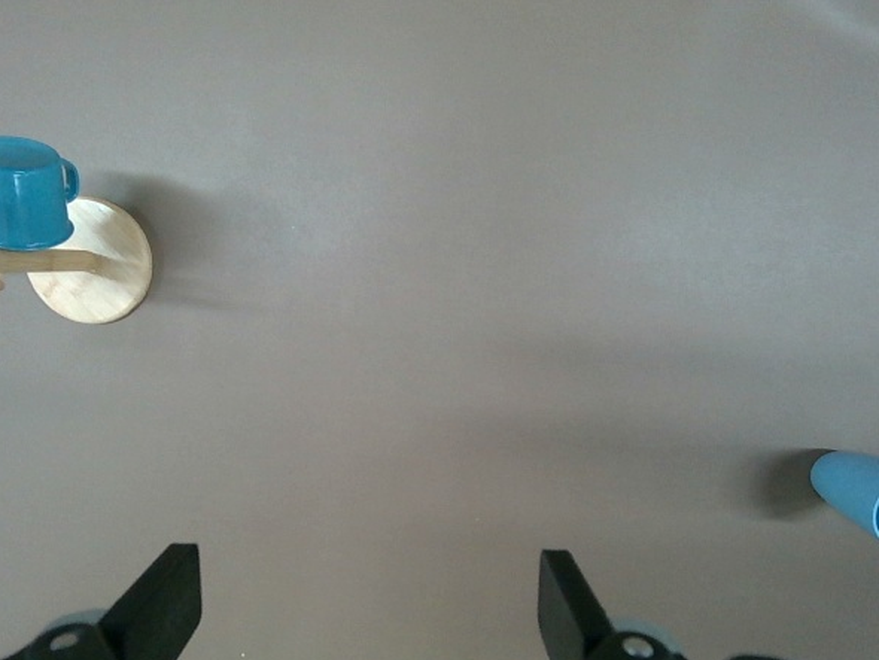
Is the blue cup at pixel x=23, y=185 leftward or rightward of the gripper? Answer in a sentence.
To center on the blue cup at pixel x=23, y=185, the arm must translate left.
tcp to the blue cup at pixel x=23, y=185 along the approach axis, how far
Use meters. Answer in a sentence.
Counting only the direction the gripper points, the blue cup at pixel x=23, y=185 is ahead of the jaw tips by 0.296m.
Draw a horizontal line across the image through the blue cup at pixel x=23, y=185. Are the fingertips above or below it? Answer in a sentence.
In the image, the fingertips are below the blue cup at pixel x=23, y=185.
